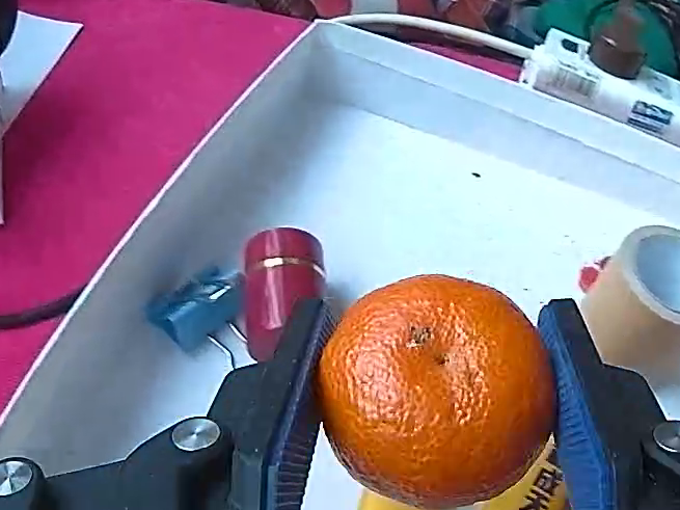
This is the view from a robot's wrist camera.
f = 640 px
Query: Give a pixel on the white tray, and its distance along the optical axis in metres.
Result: <441, 151>, 0.314 m
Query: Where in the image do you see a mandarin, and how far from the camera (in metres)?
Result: <436, 386>, 0.091 m
